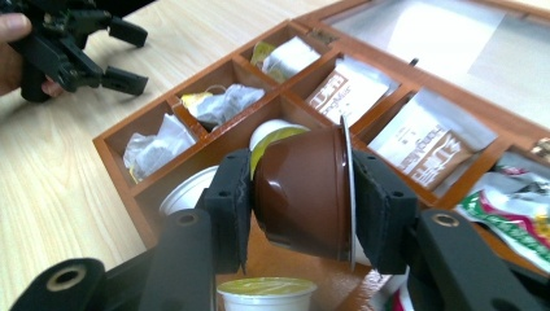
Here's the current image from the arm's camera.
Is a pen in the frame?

no

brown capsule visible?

yes

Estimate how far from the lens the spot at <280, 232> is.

0.092 m

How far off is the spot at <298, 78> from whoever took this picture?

0.212 m

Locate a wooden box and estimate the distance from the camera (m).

<122, 170>, 0.195 m

